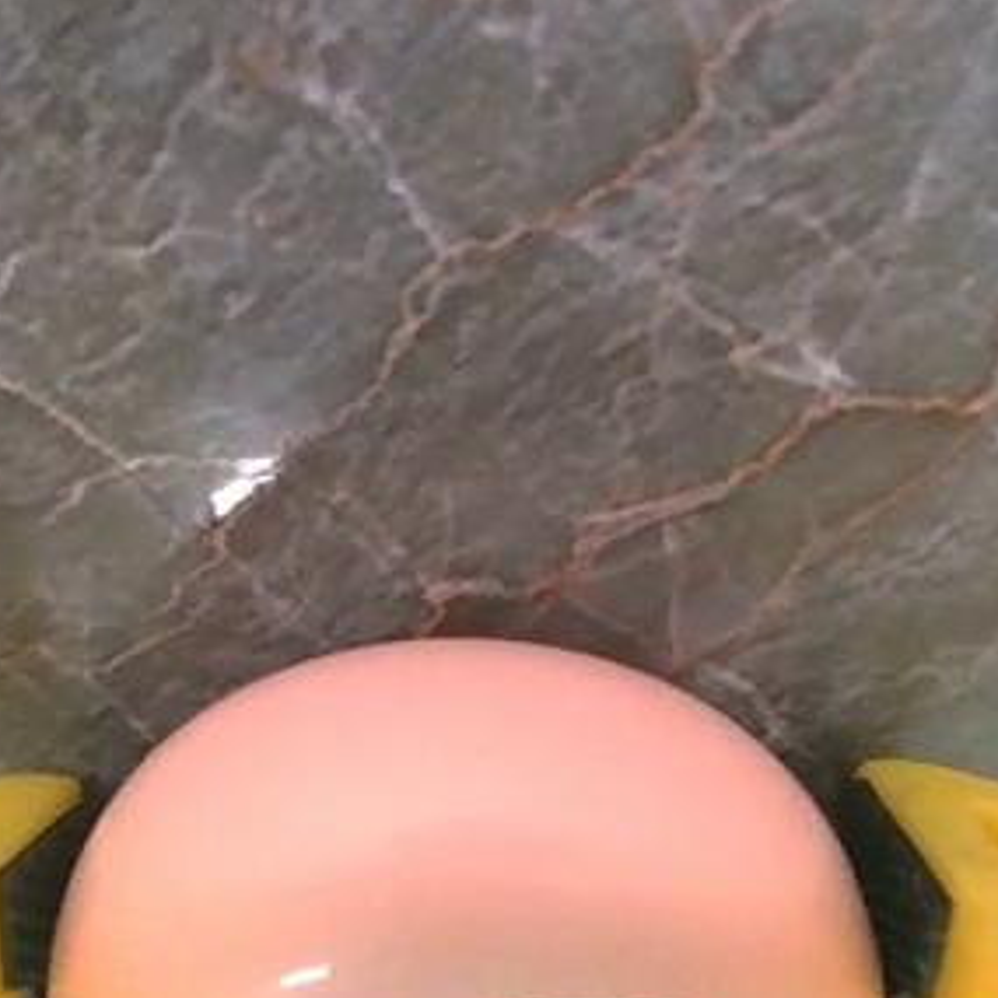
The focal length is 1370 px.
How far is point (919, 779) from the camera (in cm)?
8.6
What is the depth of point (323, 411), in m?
0.077
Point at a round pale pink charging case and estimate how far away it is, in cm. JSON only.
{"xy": [474, 898], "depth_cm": 6.9}
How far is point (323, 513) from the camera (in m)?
0.080
